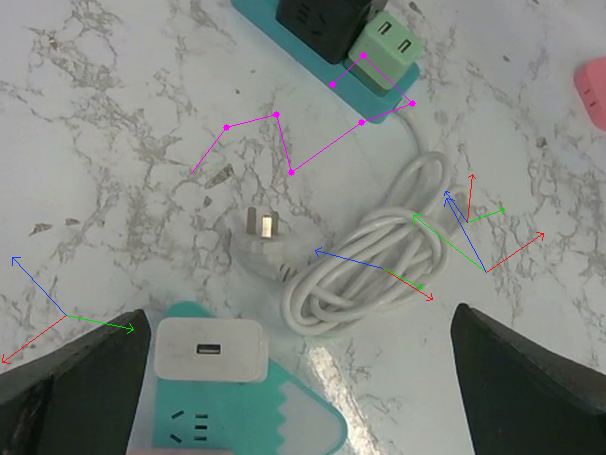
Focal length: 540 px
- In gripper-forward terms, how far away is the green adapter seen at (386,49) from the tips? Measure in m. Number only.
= 0.256
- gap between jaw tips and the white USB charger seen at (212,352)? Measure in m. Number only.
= 0.133
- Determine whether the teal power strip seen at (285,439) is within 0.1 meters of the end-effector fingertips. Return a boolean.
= False
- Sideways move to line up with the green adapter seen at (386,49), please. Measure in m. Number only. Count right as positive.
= 0.057
